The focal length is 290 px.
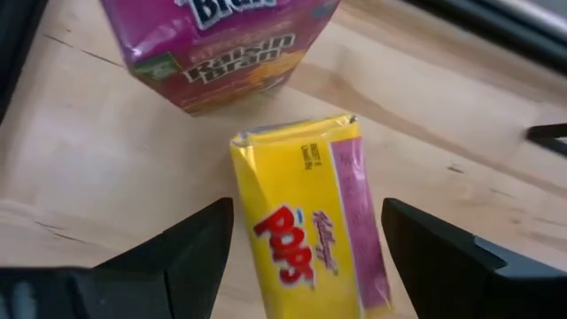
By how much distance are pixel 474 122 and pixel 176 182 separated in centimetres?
23.4

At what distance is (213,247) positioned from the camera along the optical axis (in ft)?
0.274

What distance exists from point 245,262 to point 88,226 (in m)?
0.109

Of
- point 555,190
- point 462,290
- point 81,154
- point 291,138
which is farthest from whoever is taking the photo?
point 555,190

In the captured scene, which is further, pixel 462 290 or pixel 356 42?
pixel 356 42

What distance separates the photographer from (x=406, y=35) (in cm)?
21.8

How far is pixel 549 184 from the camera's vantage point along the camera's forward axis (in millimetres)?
243

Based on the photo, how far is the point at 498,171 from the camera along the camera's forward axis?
23.5cm

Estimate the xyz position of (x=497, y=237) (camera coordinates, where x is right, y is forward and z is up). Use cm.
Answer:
(17.8, 23.8, -6.4)

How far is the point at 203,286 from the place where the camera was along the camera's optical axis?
77 mm

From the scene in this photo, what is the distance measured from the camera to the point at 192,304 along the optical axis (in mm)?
71

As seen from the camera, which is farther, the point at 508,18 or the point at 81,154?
the point at 508,18

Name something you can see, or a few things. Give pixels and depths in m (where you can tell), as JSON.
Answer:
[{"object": "yellow cereal box", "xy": [306, 213], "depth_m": 0.090}, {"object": "pink cereal box", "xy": [222, 44]}]

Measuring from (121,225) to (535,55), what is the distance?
0.343m

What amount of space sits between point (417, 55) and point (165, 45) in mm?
208

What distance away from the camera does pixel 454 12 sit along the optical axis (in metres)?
0.220

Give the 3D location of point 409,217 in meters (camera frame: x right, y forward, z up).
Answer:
(0.038, 0.087, -0.017)

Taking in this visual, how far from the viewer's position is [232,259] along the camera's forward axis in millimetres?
206
